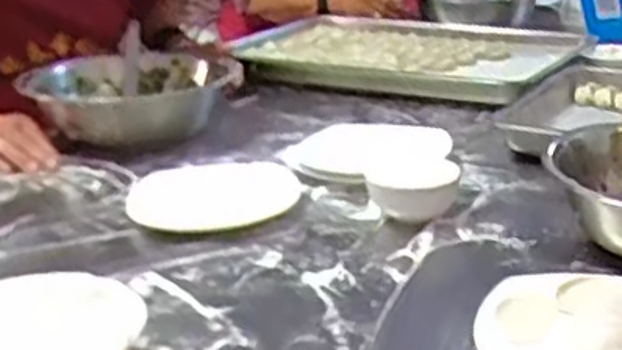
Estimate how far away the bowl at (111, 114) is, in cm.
125.1
